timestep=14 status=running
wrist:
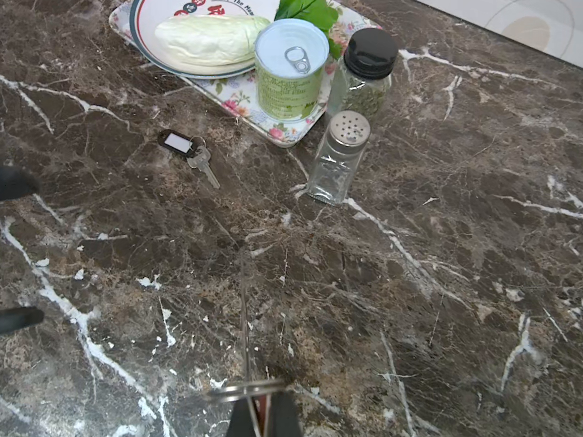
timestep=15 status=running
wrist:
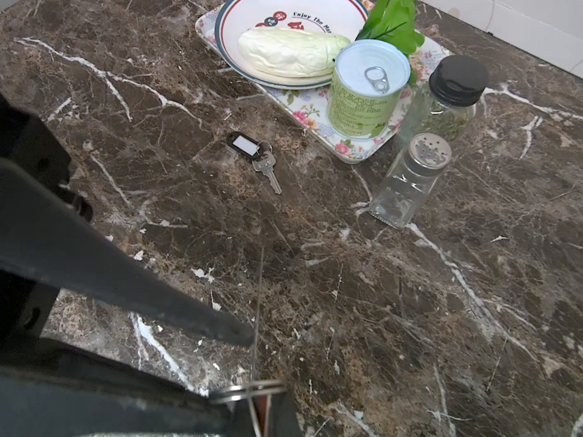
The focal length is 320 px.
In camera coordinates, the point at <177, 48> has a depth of 434 millimetres.
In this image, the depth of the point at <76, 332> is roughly 266 millimetres.
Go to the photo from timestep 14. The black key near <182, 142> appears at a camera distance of 348 millimetres.
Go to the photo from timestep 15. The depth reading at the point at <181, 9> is 469 millimetres.
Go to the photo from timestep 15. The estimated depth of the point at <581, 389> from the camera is 281 millimetres.
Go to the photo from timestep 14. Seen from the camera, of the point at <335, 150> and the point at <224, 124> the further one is the point at <224, 124>.
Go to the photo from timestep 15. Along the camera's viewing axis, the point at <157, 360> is 262 millimetres out.
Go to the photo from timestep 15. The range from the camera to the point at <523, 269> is 324 millimetres.
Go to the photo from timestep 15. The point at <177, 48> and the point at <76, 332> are 356 millimetres apart.
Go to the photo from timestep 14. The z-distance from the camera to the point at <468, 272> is 322 millimetres.
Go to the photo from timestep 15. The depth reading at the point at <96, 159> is 347 millimetres.
